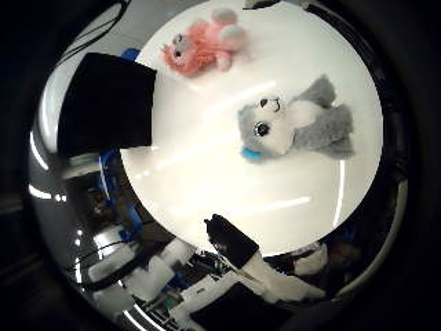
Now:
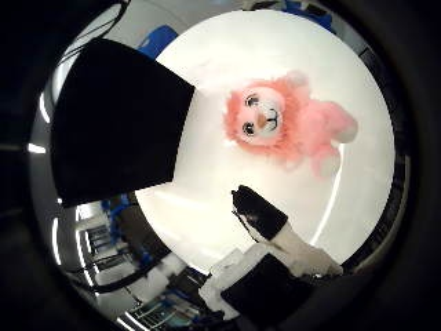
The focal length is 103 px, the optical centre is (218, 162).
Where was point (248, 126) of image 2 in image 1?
[176, 52]
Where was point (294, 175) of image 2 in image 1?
[234, 69]
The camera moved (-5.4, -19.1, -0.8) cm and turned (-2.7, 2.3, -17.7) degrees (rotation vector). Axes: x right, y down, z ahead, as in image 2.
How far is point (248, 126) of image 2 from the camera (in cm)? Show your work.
Match in image 1: (176, 52)
Lens distortion: too large to triangulate
Depth by eye ~ 12.2 cm
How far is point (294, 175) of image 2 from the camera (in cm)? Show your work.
Match in image 1: (234, 69)
Lens distortion: too large to triangulate
Depth by eye ~ 15.5 cm
